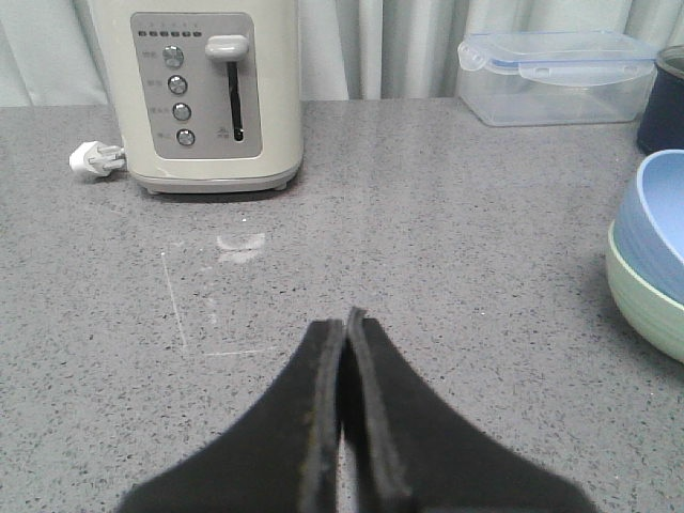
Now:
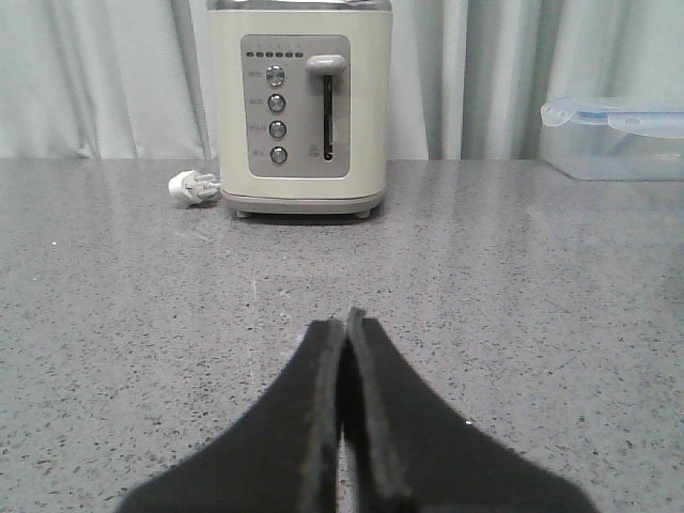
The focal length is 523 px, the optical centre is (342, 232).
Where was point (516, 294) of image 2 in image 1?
[421, 284]
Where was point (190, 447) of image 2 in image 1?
[118, 497]
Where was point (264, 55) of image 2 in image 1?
[158, 34]
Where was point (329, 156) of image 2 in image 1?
[240, 137]
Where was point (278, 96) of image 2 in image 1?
[178, 78]
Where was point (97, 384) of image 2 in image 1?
[21, 430]
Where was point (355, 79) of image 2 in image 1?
[261, 58]
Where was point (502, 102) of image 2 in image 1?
[421, 37]
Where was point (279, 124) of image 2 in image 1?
[183, 106]
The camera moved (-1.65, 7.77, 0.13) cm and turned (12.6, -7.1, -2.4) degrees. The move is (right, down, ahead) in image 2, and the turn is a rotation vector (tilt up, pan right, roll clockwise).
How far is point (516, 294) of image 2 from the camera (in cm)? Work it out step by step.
Same point in image 1: (421, 284)
Lens distortion: small
Without the rotation = (421, 284) rotated by (-12.6, 7.1, 2.4) degrees = (490, 413)
Shift in y = 413 - 294 = 119 px
Pixels from centre = 413 - 232 = 181 px
Depth = (focal length * move down - pixels from centre * move ahead) / shift = (523 * 7.77 - 181 * 0.13) / 119 = (4063.71 - 23.53) / 119 = 4040.18 / 119 = 34.0 cm
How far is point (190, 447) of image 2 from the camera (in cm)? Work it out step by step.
Same point in image 1: (118, 497)
Lens distortion: small
Without the rotation = (118, 497) rotated by (-12.6, 7.1, 2.4) degrees = (151, 634)
Shift in y = 634 - 447 = 187 px
Pixels from centre = 634 - 232 = 402 px
Depth = (focal length * move down - pixels from centre * move ahead) / shift = (523 * 7.77 - 402 * 0.13) / 187 = (4063.71 - 52.26) / 187 = 4011.45 / 187 = 21.5 cm
